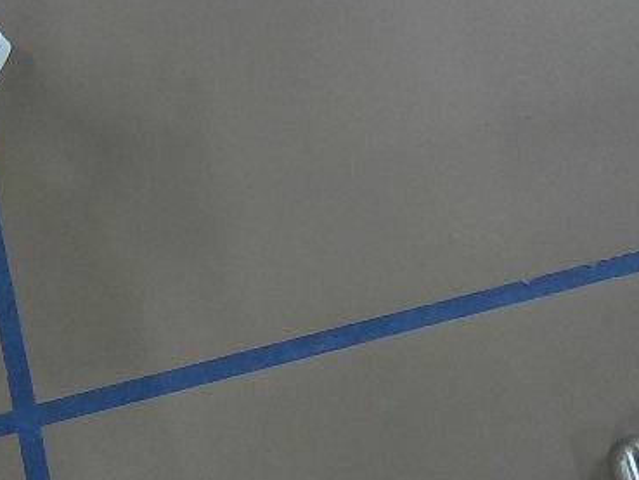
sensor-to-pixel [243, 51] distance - 39 centimetres
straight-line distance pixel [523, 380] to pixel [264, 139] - 17 centimetres
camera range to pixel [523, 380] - 37 centimetres
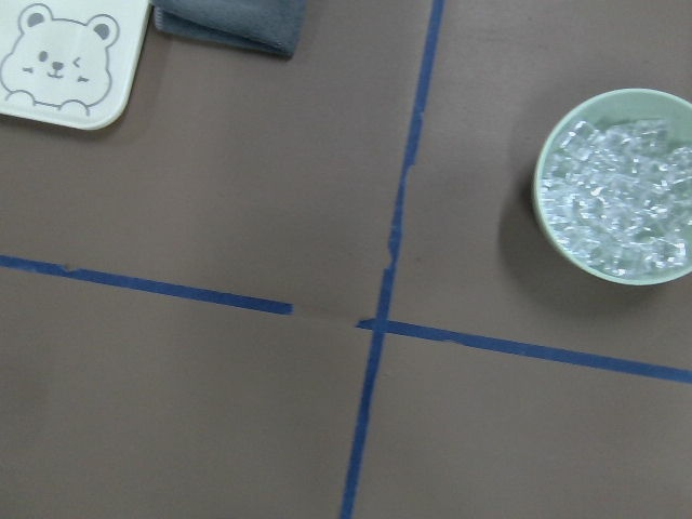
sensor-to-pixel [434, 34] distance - 41 centimetres
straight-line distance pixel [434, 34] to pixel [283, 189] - 18 centimetres
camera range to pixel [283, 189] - 41 centimetres
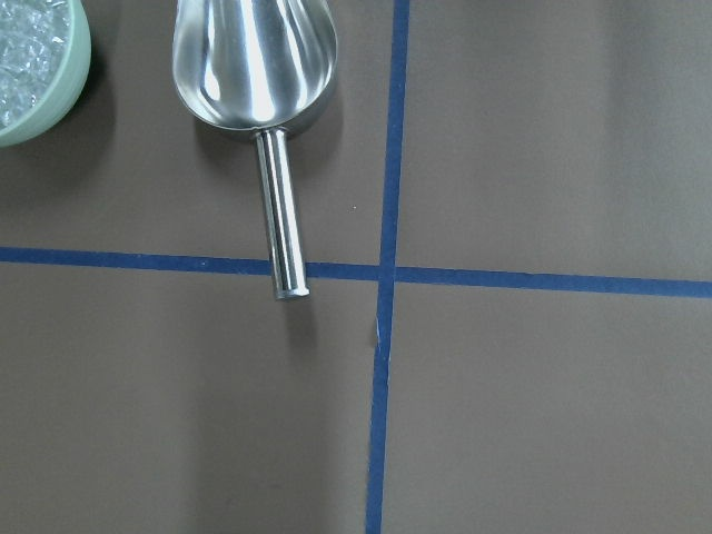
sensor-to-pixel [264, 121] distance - 31 centimetres
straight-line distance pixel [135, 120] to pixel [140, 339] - 14 centimetres
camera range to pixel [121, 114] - 34 centimetres
